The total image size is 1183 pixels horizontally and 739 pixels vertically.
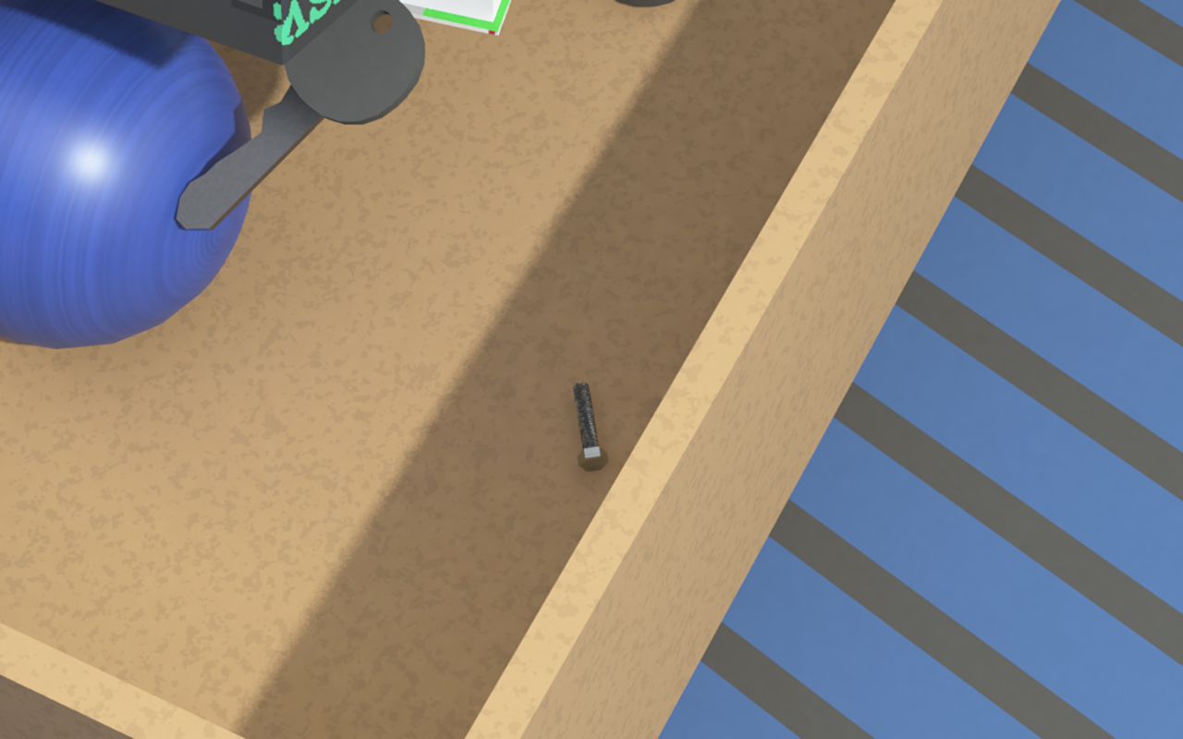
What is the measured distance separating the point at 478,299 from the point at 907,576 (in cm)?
9.6

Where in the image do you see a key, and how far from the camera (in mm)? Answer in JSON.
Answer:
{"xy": [320, 89], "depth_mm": 480}

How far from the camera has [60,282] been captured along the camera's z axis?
0.482 meters

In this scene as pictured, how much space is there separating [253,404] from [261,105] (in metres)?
0.068

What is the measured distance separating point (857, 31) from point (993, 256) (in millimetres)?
57

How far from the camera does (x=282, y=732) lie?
481mm

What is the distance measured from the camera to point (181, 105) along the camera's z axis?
48.4 centimetres

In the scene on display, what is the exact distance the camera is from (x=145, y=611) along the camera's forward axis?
495mm

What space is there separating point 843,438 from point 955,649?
0.151 ft

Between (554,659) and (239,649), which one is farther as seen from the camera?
(239,649)

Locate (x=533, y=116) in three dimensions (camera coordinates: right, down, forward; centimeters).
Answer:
(-1.1, -4.9, 54.8)

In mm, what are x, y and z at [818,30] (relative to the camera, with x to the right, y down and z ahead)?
(44, -67, 556)

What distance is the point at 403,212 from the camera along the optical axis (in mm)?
538

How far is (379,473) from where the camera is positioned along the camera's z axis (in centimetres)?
50.7

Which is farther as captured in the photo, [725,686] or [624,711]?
[725,686]

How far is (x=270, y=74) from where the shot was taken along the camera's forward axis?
55.7 cm

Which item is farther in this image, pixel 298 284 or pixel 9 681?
pixel 298 284

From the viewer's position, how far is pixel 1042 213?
53.4 cm
